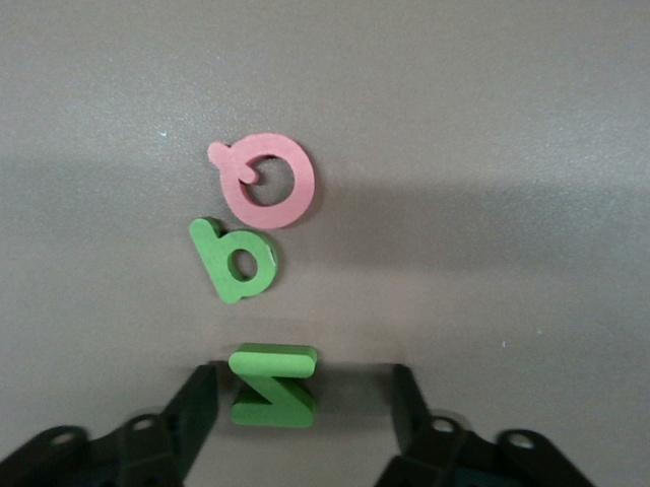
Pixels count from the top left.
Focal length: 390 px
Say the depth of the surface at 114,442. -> It's 10.9 cm away.
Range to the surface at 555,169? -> Somewhere near 13.9 cm.
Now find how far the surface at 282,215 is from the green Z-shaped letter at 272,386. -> 6.4 cm
